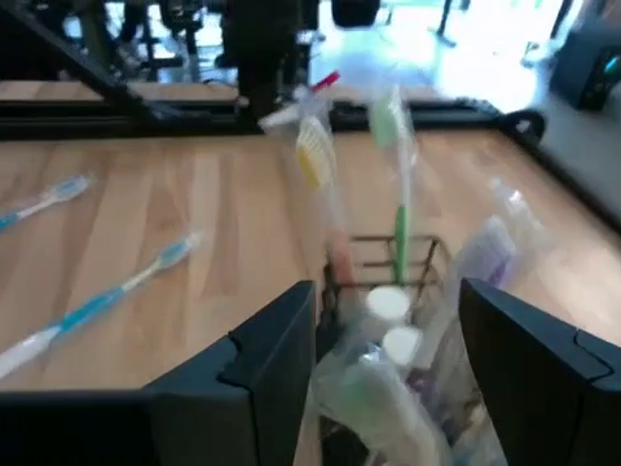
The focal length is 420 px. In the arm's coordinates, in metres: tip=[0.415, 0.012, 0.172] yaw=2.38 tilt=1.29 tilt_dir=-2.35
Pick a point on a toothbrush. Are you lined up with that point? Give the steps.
Toothbrush: at (35, 344)
Spot straight below the gripper: below the image
Error right in the image ≈ -0.222 m
Error up in the image ≈ 0.103 m
Image right, in the arm's axes = (cos(yaw), sin(yaw)) = (cos(2.38), sin(2.38)) = (-0.724, 0.690)
Image up, in the arm's axes = (-sin(yaw), cos(yaw)) = (-0.690, -0.724)
Move = error right · image right + error up · image up = -0.222 · (-0.724, 0.690) + 0.103 · (-0.690, -0.724) = (0.090, -0.228) m
Target = tip + move = (0.415, 0.012) + (0.090, -0.228) = (0.505, -0.216) m
Distance to move = √(0.090² + (-0.228)²) = 0.245 m
Lined up (within 0.02 m)? 0.245 ≥ 0.02, so no
